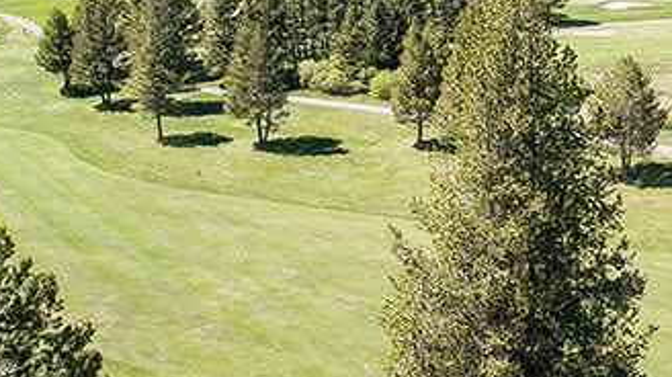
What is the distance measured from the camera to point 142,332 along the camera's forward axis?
4075cm

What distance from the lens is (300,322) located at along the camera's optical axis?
40496 mm

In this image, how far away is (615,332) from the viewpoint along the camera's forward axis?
1894cm

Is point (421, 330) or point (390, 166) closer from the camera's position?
point (421, 330)

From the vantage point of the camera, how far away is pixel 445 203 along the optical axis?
17.8m

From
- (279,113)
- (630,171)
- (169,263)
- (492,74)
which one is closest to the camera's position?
(492,74)

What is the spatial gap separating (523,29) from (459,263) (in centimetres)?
459

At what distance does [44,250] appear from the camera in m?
50.9

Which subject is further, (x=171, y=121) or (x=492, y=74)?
(x=171, y=121)

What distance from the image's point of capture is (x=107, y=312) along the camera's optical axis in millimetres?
42932

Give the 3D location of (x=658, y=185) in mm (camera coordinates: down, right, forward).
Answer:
(-75, 20959, 58825)

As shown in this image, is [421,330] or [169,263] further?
[169,263]

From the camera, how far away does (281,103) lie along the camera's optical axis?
7124cm

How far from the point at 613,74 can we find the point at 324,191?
20983 mm

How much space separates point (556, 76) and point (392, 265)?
30825 mm

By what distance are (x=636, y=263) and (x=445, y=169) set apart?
30.7 meters

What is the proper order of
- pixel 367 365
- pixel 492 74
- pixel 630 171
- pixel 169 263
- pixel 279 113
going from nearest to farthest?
pixel 492 74 < pixel 367 365 < pixel 169 263 < pixel 630 171 < pixel 279 113

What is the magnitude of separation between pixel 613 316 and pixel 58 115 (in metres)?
69.5

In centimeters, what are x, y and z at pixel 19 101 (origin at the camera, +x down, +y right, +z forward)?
(-766, -2624, 8669)

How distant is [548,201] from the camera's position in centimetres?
1719

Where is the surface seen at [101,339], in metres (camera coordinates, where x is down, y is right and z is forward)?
(5.82, -8.91, 40.18)

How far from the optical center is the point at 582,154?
17.6 m

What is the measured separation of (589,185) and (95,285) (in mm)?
32723
